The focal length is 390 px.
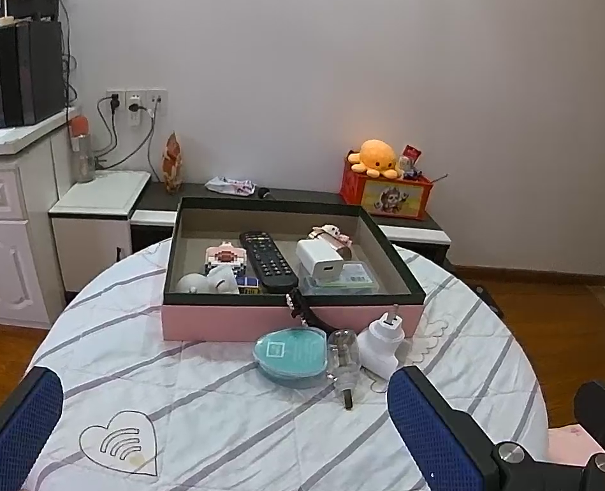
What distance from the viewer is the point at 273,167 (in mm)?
1619

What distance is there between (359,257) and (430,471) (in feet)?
1.661

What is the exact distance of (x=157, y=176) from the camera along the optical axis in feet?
5.064

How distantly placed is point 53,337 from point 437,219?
1797 millimetres

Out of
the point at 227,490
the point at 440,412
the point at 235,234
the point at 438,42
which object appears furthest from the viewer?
the point at 438,42

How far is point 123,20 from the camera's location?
1.216m

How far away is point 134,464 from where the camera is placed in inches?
9.80

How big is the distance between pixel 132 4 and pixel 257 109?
658 mm

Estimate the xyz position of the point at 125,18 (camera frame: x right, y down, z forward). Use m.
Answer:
(-0.628, -0.886, 1.213)

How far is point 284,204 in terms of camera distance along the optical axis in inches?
23.31

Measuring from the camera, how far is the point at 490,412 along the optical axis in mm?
352

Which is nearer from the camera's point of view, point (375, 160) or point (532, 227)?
point (375, 160)

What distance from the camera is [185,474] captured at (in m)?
0.253

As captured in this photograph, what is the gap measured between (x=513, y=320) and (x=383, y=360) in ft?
5.725

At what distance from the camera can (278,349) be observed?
1.186 ft

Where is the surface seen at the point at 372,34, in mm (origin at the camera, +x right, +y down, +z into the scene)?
(318, -839, 1407)

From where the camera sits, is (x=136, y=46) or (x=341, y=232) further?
(x=136, y=46)

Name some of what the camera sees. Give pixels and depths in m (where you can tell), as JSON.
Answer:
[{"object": "white plug adapter", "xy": [384, 344], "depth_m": 0.375}, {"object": "black strap", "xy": [298, 302], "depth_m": 0.375}, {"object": "black remote control", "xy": [266, 255], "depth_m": 0.519}, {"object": "small clear bottle", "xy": [343, 356]}, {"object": "pale green card", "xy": [349, 278], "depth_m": 0.472}, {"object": "pink-and-white block toy", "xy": [225, 255], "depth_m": 0.487}]
